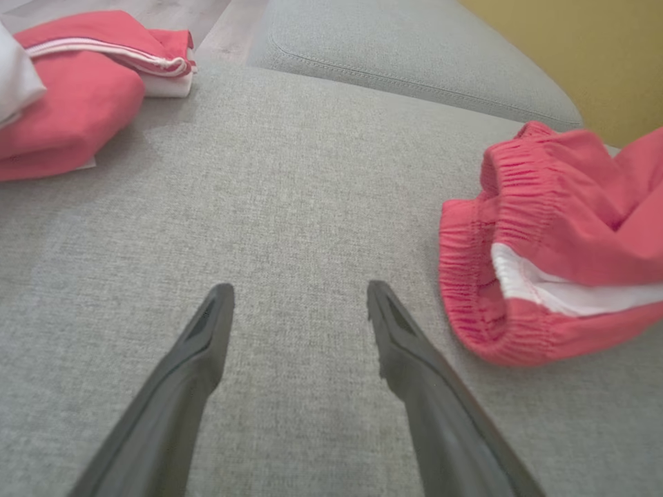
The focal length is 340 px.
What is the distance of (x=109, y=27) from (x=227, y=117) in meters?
0.084

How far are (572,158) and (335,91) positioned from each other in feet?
0.656

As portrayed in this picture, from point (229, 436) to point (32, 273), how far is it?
3.73 inches

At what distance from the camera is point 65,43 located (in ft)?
0.511

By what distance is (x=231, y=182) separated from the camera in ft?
0.559

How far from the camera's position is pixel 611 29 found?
0.614 m

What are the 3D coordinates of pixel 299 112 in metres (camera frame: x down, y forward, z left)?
(-0.096, 0.242, 0.023)

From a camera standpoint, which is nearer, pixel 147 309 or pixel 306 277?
pixel 147 309

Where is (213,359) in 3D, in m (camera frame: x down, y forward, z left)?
(0.026, 0.076, 0.028)

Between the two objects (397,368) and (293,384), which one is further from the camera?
(293,384)

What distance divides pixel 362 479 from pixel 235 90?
25.1cm

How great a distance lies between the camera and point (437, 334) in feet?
0.455

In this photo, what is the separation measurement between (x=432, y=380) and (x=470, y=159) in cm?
21.0

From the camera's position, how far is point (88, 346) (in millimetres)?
103

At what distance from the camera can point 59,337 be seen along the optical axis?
10.2 cm

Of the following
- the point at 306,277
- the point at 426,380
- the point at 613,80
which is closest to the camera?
the point at 426,380

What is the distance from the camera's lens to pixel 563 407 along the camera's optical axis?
5.20 inches

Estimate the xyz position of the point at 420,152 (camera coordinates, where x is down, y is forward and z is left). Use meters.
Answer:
(-0.064, 0.236, -0.059)

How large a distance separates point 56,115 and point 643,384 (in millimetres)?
275

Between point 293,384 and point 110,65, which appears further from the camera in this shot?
point 110,65

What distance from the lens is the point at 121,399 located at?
9.6cm

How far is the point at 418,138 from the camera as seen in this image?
252 millimetres

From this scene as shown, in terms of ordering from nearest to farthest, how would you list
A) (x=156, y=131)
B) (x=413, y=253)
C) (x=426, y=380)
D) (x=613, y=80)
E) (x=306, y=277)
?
(x=426, y=380) → (x=306, y=277) → (x=413, y=253) → (x=156, y=131) → (x=613, y=80)
